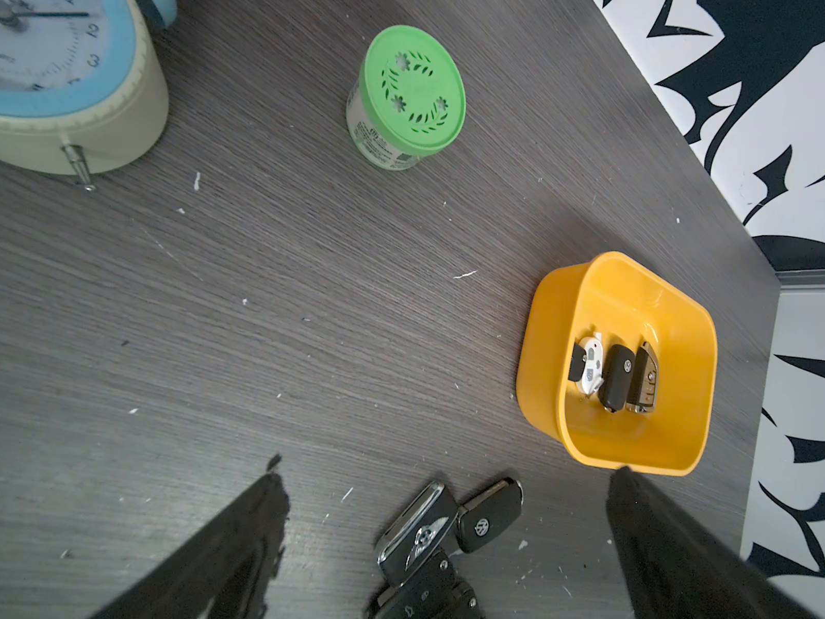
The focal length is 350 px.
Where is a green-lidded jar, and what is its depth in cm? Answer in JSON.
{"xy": [406, 102], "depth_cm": 20.6}
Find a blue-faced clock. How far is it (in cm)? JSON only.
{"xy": [43, 81], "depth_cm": 12.6}
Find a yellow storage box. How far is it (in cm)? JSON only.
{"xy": [540, 342], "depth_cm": 28.9}
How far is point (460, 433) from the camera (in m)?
0.285
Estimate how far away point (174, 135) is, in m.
0.190
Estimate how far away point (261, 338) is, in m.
0.212
